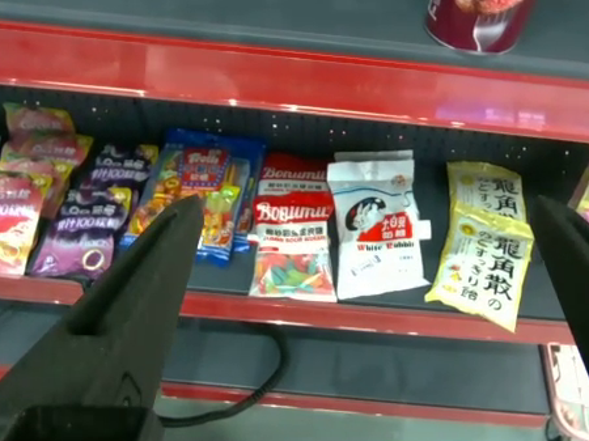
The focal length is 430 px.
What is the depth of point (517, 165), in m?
0.782
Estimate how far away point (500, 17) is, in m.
0.262
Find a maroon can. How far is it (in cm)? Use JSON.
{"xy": [481, 16], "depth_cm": 26.5}
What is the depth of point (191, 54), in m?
0.277
